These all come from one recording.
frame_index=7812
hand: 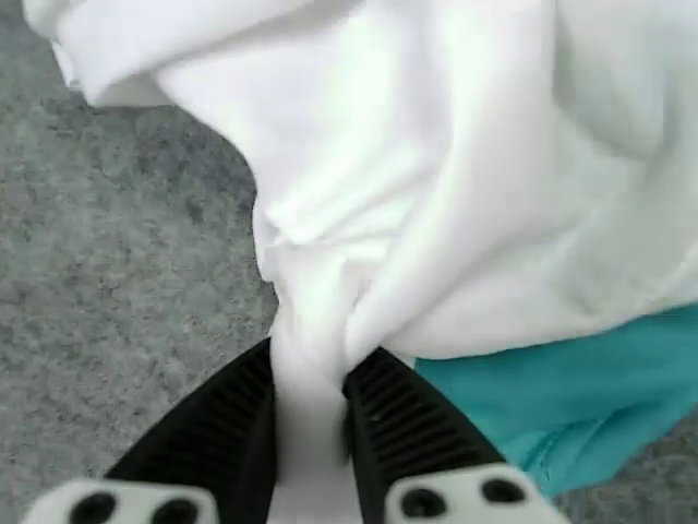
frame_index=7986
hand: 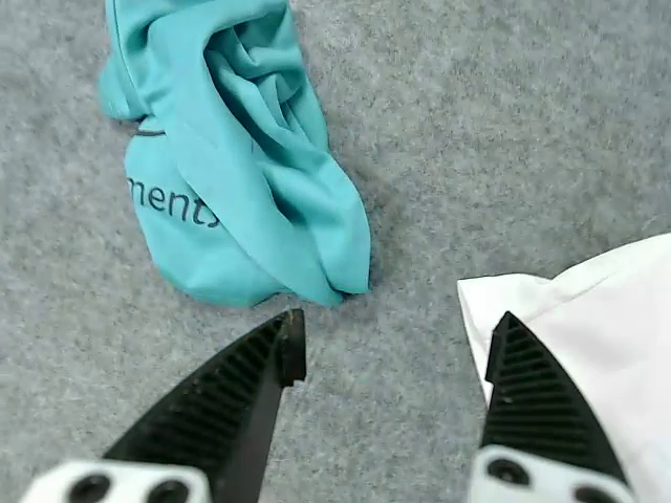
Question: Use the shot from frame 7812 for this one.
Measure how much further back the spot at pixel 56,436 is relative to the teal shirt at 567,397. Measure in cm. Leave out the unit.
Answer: 3.5

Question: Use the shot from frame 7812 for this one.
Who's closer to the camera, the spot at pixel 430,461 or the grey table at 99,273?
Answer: spot at pixel 430,461

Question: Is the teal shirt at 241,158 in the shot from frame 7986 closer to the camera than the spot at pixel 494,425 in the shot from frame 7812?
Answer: nope

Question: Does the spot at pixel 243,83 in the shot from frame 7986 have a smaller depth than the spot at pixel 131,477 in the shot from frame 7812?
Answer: nope

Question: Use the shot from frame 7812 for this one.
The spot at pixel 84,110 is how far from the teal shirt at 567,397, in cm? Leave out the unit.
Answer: 16.6

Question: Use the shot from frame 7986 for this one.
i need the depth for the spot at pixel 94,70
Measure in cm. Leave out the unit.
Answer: 30.2

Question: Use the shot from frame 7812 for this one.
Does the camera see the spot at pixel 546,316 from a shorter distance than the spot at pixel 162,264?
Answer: yep

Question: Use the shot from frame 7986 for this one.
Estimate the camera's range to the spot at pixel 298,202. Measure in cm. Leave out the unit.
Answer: 25.7

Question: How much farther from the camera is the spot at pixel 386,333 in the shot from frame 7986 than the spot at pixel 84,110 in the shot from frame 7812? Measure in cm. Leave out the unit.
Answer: 12.4

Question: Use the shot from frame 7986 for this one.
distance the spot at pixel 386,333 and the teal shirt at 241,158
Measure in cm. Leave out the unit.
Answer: 12.6

